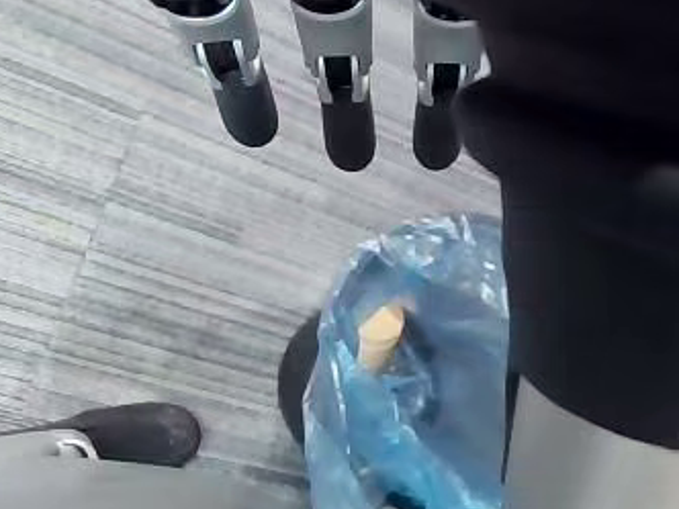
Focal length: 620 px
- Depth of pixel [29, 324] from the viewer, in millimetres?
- 574 mm
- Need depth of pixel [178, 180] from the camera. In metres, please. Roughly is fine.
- 0.62 m
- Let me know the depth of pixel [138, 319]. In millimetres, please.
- 592 mm
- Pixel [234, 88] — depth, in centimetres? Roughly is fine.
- 15 cm
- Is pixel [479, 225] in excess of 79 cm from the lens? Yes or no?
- no
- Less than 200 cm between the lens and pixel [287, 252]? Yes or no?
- yes
